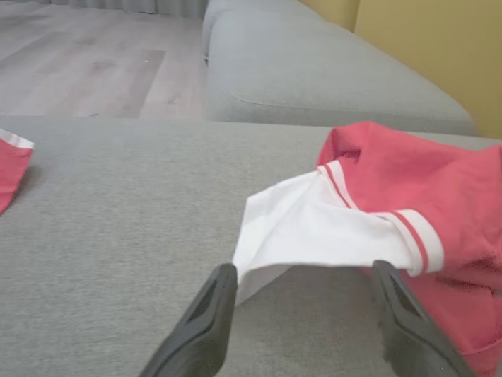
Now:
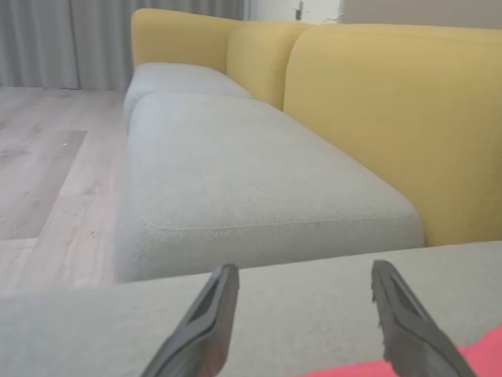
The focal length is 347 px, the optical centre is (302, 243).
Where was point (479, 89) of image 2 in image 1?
out of view
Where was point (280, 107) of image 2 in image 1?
[351, 29]
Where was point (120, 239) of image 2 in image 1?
[213, 112]
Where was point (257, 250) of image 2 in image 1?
hidden
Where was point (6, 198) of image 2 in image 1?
[101, 100]
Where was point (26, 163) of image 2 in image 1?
[115, 74]
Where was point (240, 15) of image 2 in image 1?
out of view
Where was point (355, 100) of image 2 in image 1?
[428, 17]
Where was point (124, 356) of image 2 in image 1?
[239, 139]
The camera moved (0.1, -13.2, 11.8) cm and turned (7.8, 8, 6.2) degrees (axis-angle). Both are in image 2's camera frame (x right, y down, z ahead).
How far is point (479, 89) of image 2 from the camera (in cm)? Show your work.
Match in image 1: out of view, so can't triangulate
Estimated depth ~ 62.4 cm
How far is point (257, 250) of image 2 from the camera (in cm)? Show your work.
Match in image 1: hidden, so can't triangulate
Estimated depth ~ 55.3 cm
